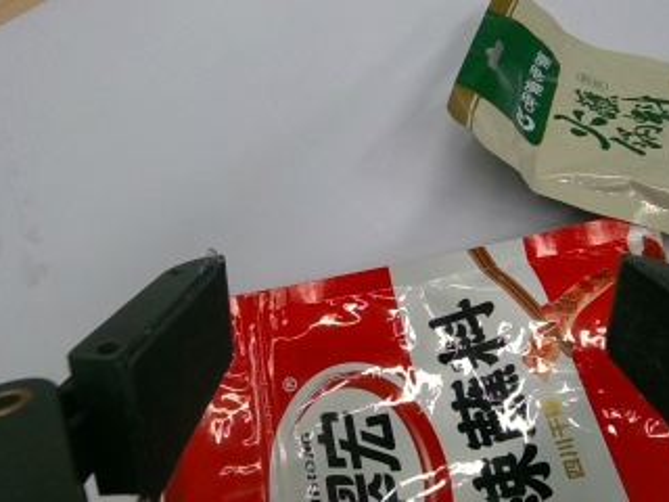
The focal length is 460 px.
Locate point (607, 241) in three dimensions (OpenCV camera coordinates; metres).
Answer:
(0.113, -0.004, 0.178)

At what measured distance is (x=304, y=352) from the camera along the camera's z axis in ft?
0.595

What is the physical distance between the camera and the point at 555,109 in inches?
8.31

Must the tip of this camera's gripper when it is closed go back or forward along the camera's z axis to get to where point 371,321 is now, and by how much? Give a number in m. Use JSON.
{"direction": "forward", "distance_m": 0.072}

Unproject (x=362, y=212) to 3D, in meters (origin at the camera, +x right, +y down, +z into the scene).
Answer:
(0.014, -0.018, 0.217)

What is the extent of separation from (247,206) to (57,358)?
104 mm

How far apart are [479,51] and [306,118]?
94mm

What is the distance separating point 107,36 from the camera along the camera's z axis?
0.963 ft

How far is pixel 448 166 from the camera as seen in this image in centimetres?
22.2

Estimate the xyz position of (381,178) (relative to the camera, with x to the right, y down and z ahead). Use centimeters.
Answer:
(2.4, -3.6, 22.4)

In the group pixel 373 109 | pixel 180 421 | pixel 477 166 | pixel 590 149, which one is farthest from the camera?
pixel 373 109

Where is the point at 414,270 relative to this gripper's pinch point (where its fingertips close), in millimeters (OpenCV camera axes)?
(16, 1, 78)

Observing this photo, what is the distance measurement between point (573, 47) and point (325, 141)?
0.491 feet

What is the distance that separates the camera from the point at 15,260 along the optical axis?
0.746 feet

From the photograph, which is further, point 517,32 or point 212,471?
point 517,32

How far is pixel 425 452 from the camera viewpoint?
161 mm

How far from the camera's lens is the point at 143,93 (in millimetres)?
268

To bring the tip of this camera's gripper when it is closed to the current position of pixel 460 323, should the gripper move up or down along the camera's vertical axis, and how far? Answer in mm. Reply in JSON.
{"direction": "down", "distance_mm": 21}

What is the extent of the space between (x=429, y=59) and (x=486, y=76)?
0.067 meters

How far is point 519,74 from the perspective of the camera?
21.3cm

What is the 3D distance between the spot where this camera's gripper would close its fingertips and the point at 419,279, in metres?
0.078

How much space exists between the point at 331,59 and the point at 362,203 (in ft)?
0.330

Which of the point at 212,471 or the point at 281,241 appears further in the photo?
the point at 281,241

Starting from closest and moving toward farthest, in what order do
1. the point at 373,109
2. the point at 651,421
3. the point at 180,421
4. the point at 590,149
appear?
the point at 180,421, the point at 651,421, the point at 590,149, the point at 373,109

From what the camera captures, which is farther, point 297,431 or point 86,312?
point 86,312

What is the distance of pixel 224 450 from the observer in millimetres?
169
